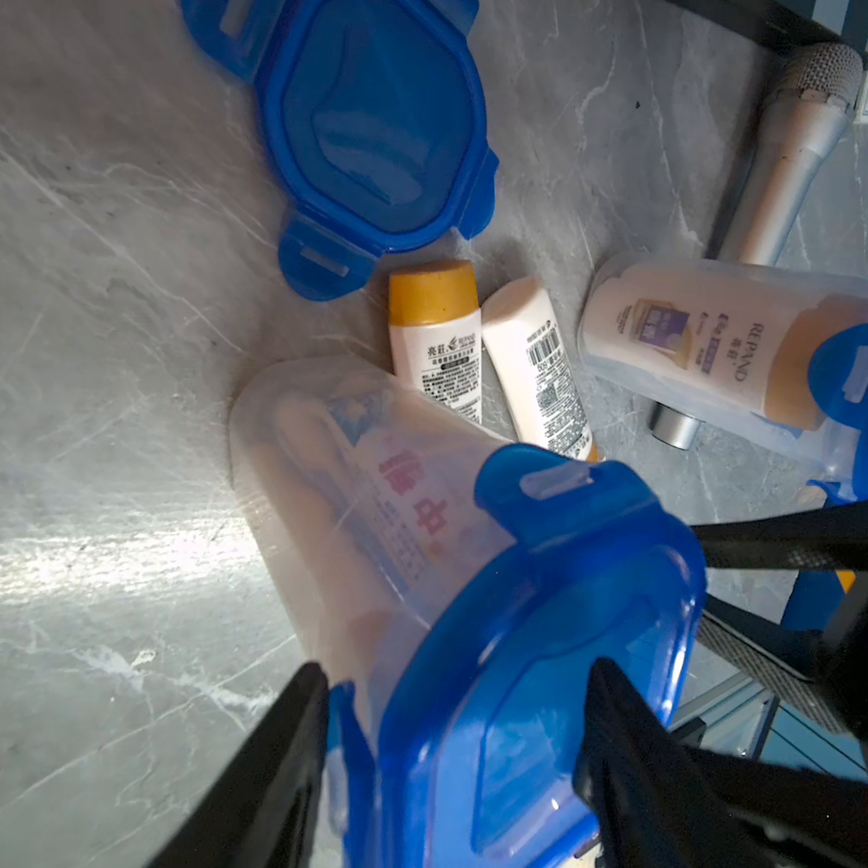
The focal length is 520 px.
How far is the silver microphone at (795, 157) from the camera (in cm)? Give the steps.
True span ≈ 3.8 cm
Endpoints: (757, 138), (817, 169)
Apparent span = √((817 - 757)² + (169 - 138)²) = 68 px
Depth = focal length × true span / apparent span = 520 × 3.8 / 68 = 29.1 cm
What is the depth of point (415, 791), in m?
0.07
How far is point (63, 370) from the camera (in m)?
0.16
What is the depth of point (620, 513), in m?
0.09
